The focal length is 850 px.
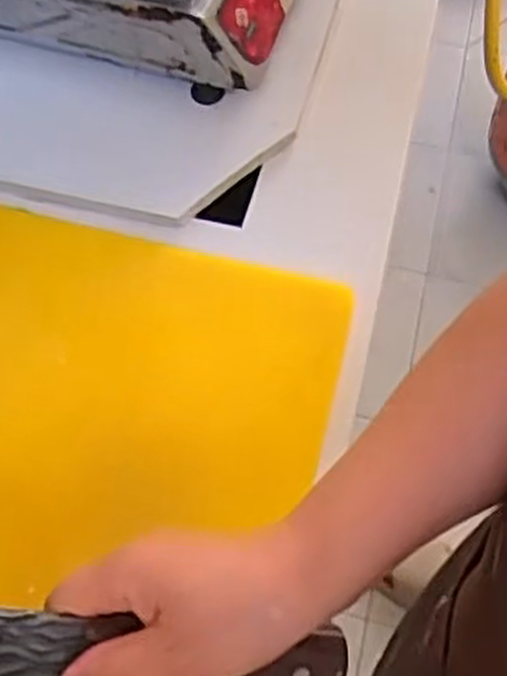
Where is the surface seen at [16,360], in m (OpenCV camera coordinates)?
(-0.175, 0.014, 0.640)

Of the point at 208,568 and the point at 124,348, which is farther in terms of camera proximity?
the point at 124,348

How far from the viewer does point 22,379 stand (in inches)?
25.00

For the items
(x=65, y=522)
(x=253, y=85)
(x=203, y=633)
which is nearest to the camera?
(x=203, y=633)

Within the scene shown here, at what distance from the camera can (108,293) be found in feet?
2.143

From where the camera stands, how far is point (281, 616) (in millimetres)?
383

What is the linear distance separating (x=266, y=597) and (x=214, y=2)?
46.2 cm

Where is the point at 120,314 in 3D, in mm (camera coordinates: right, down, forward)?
(-101, -19, 649)

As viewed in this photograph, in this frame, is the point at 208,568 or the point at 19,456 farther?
the point at 19,456

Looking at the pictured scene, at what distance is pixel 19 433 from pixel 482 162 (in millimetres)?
1308

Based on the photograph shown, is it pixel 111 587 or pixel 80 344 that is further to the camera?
pixel 80 344

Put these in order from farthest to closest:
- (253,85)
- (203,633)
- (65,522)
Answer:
(253,85), (65,522), (203,633)

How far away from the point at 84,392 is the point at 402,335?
3.401 ft

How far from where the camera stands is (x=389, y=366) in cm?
158.2

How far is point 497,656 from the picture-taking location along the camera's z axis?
1.255 ft

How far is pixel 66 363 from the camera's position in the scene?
25.17 inches

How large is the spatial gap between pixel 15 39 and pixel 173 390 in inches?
14.12

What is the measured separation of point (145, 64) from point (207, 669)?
1.640 ft

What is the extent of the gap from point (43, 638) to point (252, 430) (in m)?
0.262

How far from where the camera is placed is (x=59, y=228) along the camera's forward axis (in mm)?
676

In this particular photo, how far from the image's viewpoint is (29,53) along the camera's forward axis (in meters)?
0.743

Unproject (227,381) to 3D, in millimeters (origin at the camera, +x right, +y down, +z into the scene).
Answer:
(-19, 29, 641)

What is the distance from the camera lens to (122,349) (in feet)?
2.108
